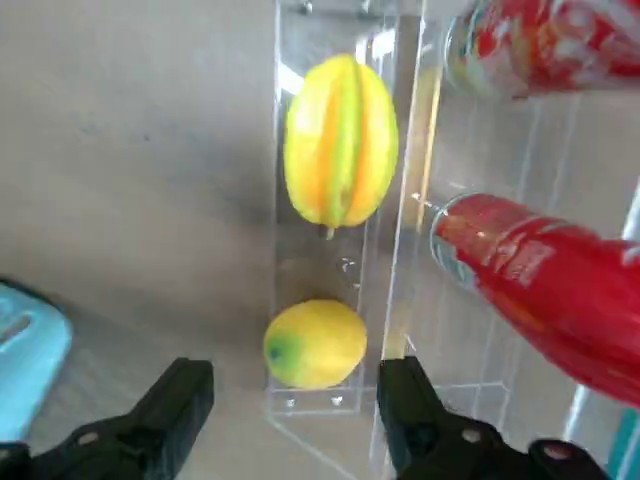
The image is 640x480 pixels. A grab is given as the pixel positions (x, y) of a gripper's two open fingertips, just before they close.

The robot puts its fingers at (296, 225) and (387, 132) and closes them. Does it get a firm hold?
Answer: No

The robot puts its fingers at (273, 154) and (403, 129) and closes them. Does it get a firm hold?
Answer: Yes

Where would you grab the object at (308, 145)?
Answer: [[268, 143], [409, 147]]

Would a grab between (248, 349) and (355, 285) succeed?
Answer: No

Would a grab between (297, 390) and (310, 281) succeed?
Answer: Yes

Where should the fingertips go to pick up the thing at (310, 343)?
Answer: [[263, 371], [372, 315]]

